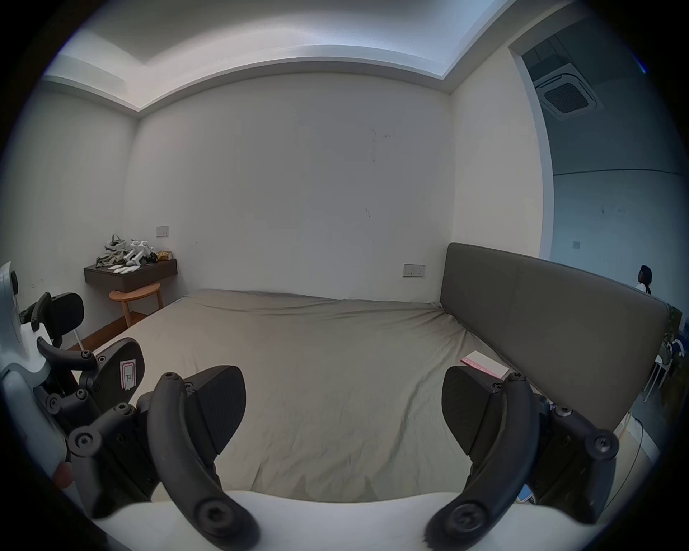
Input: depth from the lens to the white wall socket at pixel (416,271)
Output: 150.2 cm
